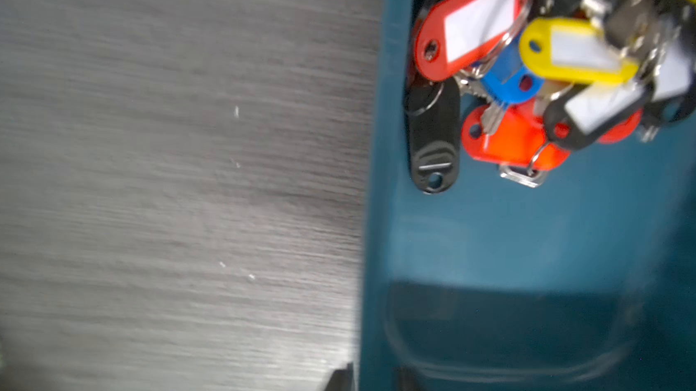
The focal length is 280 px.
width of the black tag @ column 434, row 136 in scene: 21 mm.
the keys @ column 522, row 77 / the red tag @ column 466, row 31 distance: 28 mm.
